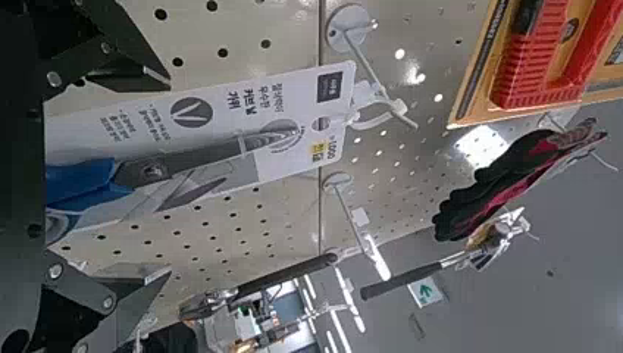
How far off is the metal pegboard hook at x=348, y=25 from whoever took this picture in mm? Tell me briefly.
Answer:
Around 222 mm.
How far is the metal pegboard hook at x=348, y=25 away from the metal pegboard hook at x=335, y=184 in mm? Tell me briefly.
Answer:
Roughly 174 mm.
